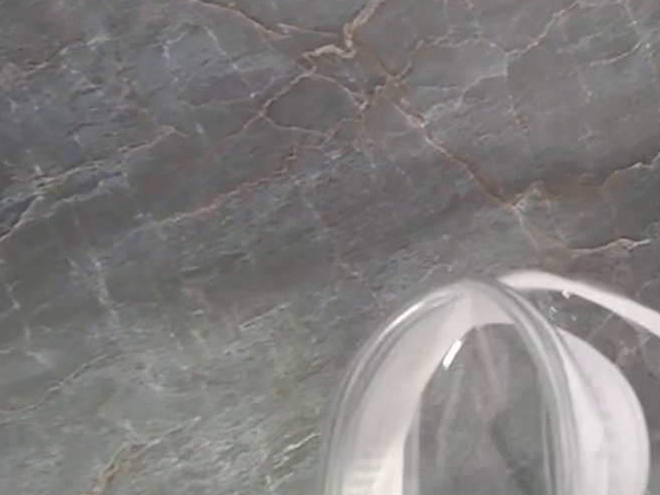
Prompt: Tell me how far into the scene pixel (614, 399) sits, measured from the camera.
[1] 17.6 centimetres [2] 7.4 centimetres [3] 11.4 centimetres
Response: [3]

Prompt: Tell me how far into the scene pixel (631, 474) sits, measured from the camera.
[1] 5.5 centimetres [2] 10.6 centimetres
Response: [2]

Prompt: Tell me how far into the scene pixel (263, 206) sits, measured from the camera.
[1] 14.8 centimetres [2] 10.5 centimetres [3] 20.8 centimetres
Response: [3]

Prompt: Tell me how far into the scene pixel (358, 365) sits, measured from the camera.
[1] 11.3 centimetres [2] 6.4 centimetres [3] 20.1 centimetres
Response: [3]

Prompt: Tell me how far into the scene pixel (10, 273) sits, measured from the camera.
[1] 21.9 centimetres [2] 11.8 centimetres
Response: [1]

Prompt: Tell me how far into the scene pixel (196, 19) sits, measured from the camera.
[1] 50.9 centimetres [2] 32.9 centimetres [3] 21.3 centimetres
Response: [3]

